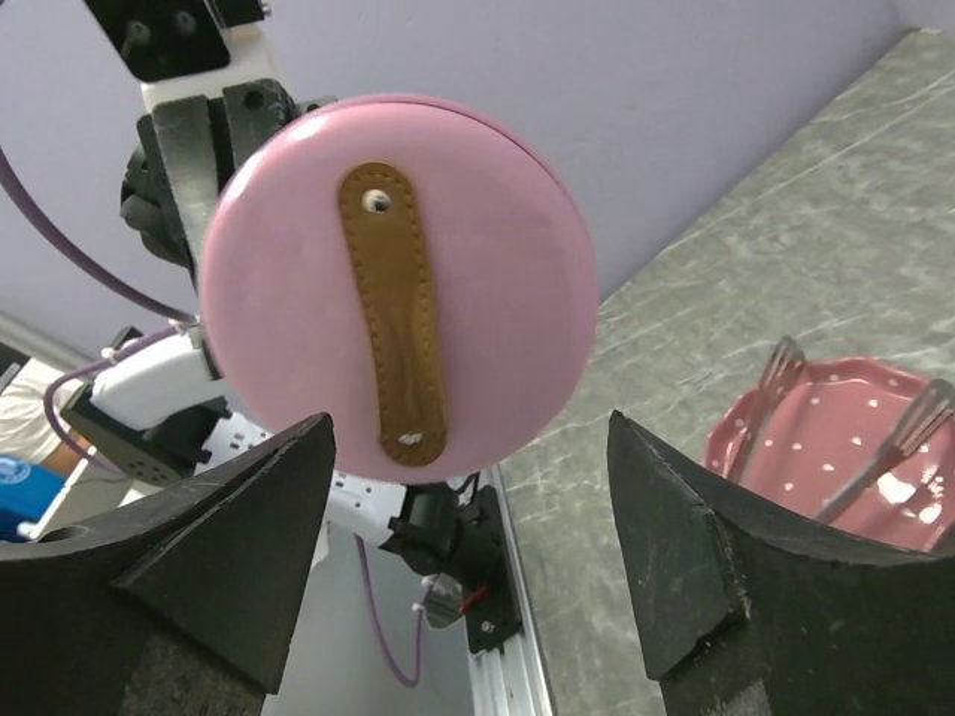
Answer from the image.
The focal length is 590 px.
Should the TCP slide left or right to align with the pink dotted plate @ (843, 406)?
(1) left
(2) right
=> (2) right
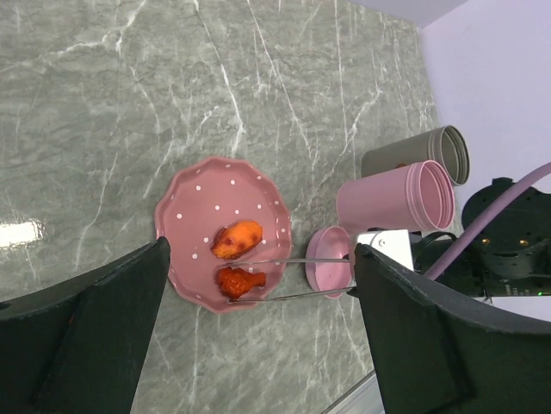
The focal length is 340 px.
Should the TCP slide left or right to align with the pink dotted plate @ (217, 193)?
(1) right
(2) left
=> (2) left
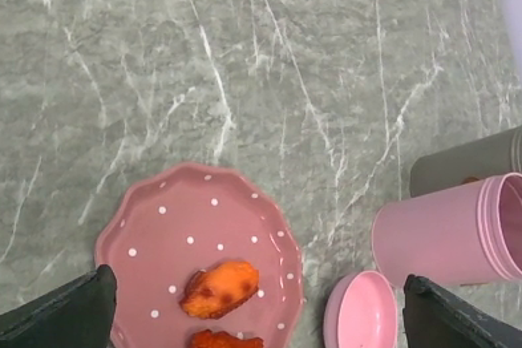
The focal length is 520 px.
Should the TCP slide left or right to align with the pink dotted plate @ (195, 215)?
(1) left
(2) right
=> (1) left
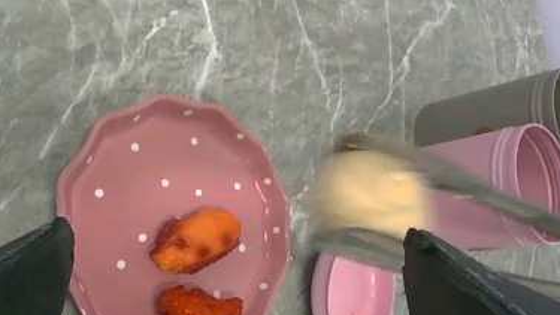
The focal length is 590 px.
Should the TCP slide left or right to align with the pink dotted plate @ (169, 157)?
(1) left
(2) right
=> (1) left
